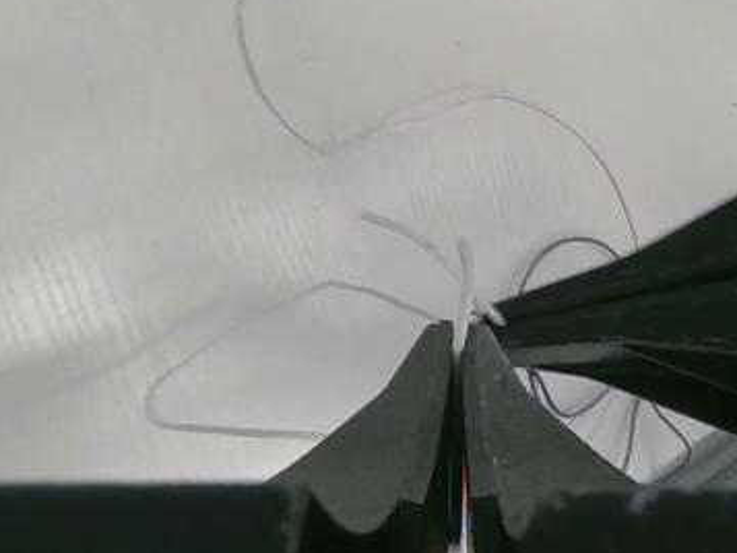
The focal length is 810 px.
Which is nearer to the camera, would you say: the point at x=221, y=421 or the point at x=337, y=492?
The point at x=337, y=492 is the nearer one.

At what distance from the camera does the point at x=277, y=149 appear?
It's about 14.3 inches away.

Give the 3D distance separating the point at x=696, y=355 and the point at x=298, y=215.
Straight line: 8.7 inches.

